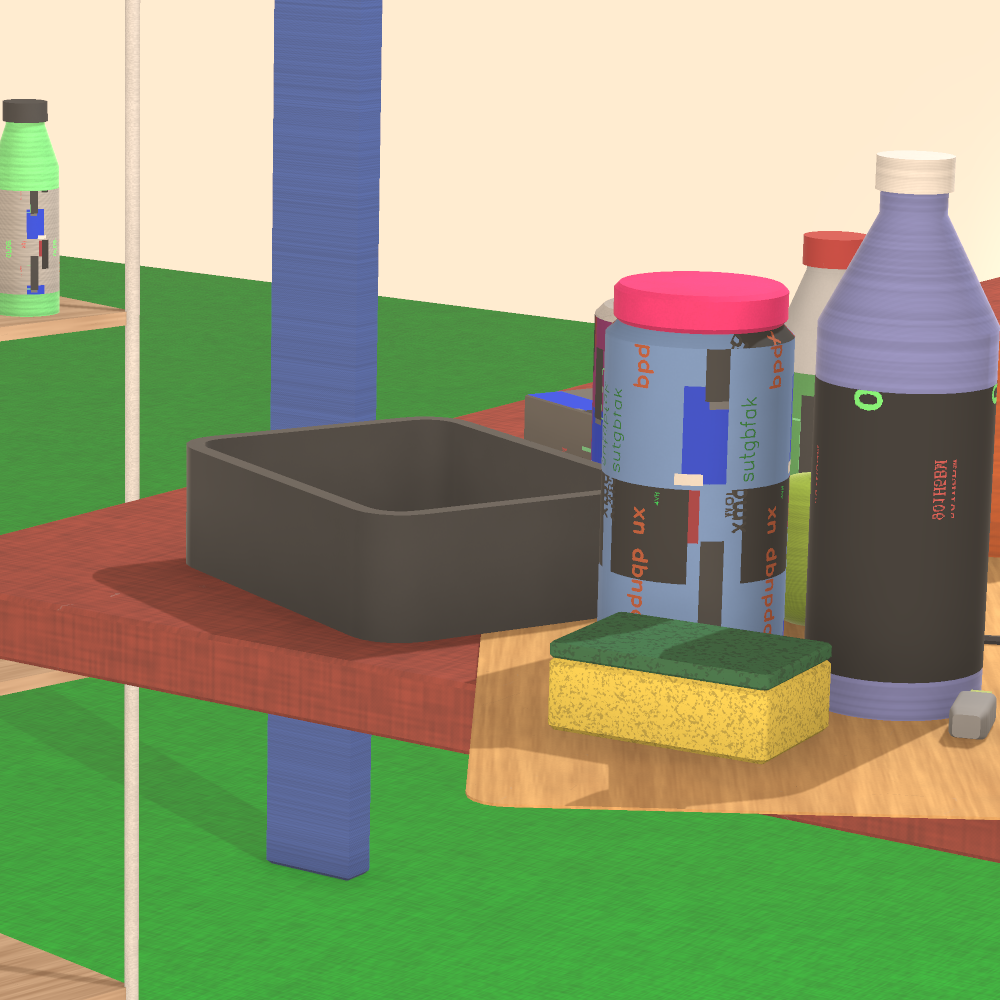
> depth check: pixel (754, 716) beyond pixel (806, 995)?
no
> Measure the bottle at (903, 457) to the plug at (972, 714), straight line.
0.10 m
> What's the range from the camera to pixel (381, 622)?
1.51 m
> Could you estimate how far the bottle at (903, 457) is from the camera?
1.39 m
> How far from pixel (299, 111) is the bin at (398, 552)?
2.08 m
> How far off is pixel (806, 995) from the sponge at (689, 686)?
2.06 m
